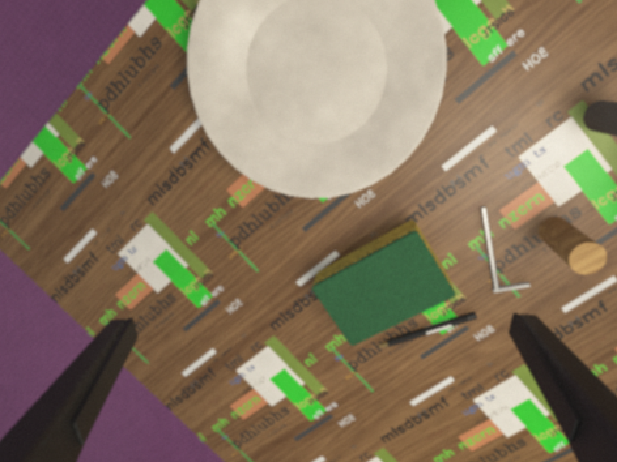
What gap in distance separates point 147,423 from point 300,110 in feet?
5.49

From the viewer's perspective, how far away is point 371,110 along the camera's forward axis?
39.6 cm

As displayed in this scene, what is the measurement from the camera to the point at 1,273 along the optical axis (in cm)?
159.3

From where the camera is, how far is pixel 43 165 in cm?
46.3

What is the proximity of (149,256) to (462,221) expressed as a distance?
1.053 feet

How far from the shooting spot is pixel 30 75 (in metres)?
1.35

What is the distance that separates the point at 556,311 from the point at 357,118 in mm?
268

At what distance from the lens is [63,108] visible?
0.44 meters

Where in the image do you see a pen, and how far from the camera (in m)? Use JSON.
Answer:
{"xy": [429, 329], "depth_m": 0.452}

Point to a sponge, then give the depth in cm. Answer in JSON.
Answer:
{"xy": [383, 283], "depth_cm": 41.1}

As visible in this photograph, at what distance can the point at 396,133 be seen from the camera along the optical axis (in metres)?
0.39

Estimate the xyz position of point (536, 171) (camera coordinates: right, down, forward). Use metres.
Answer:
(0.203, -0.053, 0.397)

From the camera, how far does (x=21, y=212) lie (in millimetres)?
484

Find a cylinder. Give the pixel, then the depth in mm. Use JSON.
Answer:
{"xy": [571, 246], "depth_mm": 349}

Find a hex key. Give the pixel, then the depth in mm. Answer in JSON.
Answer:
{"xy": [492, 259], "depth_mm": 422}

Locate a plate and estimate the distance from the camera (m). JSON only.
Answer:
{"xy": [316, 59], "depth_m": 0.389}

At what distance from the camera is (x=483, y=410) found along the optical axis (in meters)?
0.48

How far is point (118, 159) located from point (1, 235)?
173 millimetres

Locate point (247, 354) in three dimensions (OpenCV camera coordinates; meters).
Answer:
(-0.067, 0.137, 0.501)
